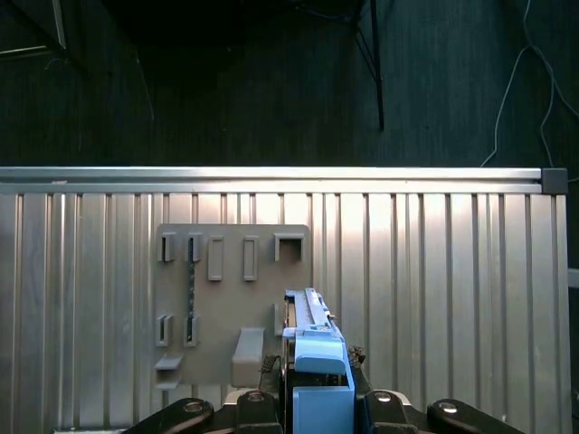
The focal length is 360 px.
depth to the disk seen at (309, 338): 13.5cm.
depth at the surface at (175, 278): 48.2cm.
the surface at (156, 358) z distance from camera: 48.0cm.
the surface at (457, 302) range from camera: 50.6cm.
the surface at (210, 419) distance from viewpoint: 10.1cm.
the surface at (504, 338) z-depth: 50.8cm.
sensor-to-surface at (124, 391) distance: 48.2cm.
